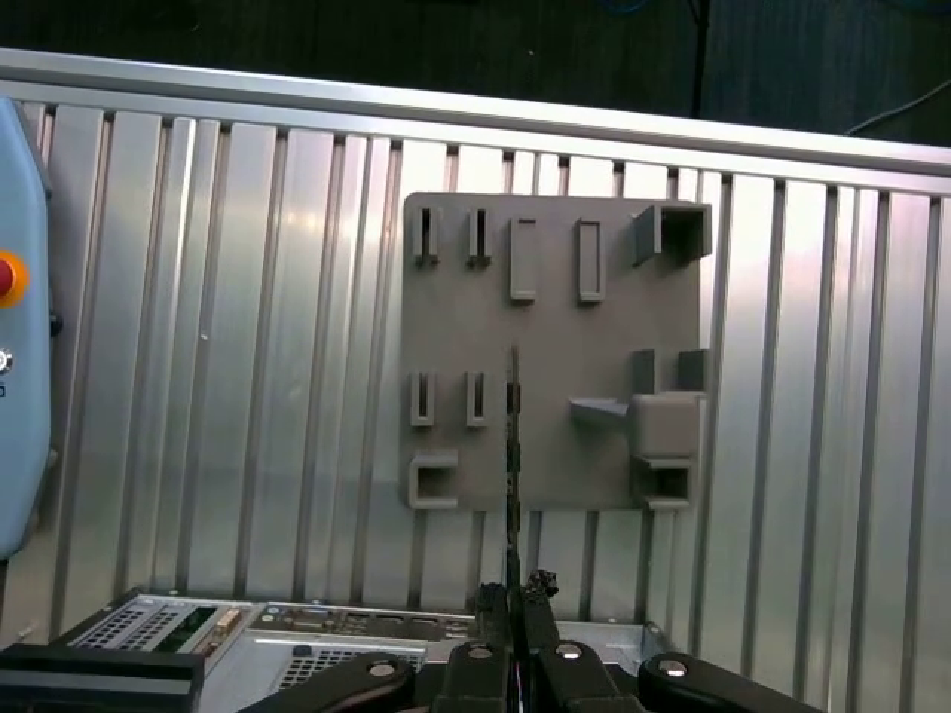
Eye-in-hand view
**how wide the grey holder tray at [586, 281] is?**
Close to 199 mm.

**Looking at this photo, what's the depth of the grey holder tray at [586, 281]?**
399 mm, roughly.

